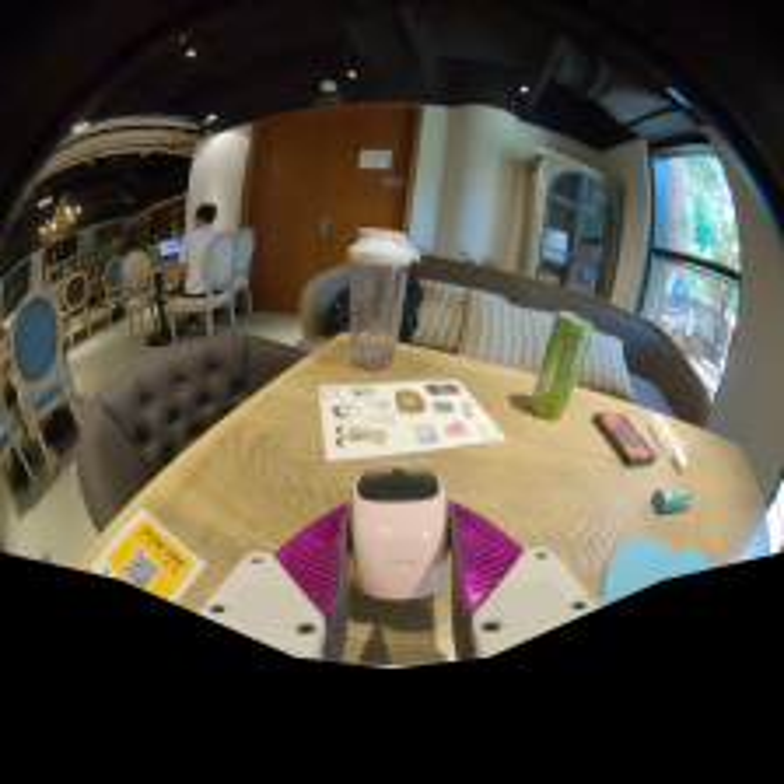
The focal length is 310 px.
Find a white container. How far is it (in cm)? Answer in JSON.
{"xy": [379, 260], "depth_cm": 39.8}
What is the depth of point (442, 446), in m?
0.343
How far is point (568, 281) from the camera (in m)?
2.143
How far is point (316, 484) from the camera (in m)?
0.276
